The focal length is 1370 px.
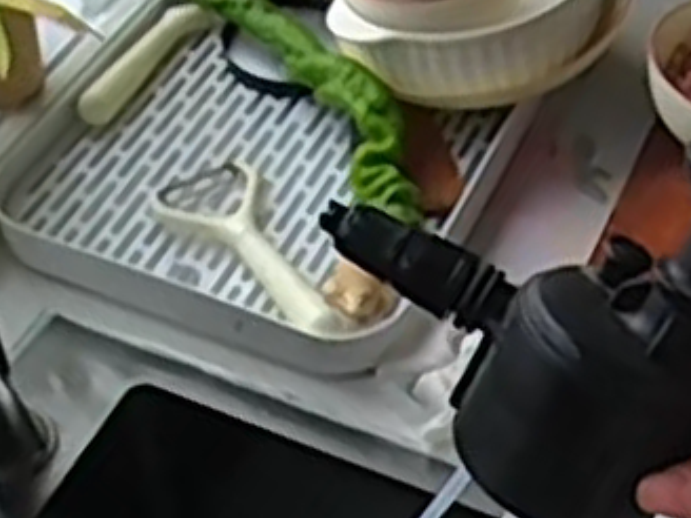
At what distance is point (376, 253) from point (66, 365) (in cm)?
35.8

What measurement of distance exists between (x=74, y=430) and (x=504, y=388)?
36.3 centimetres

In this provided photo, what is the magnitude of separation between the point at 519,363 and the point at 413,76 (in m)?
0.400

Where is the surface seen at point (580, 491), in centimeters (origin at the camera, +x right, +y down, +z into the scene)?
(6.9, 6.9, 40.1)

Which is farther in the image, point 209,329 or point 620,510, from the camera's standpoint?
point 209,329

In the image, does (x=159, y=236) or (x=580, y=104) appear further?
(x=580, y=104)

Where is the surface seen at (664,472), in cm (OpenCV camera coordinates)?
(9.3, 6.2, 39.2)

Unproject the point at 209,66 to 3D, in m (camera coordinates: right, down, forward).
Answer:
(-0.083, -0.119, 0.853)

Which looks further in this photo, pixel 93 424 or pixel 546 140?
pixel 546 140

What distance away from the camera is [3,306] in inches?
29.98

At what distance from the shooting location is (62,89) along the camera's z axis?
2.705ft

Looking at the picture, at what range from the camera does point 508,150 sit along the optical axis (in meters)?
0.802

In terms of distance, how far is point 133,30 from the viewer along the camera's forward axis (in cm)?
86.5

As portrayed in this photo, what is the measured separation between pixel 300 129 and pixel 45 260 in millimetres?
169

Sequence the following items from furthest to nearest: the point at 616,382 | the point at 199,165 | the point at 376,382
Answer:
1. the point at 199,165
2. the point at 376,382
3. the point at 616,382

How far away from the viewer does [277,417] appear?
0.710 metres

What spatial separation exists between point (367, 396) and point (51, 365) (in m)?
0.170

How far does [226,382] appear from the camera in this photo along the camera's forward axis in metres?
0.728

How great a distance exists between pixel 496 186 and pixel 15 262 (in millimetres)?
273

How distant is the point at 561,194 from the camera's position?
804 mm

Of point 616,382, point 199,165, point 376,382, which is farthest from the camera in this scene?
point 199,165

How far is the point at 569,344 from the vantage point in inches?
15.33

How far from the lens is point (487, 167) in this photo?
79.7 centimetres
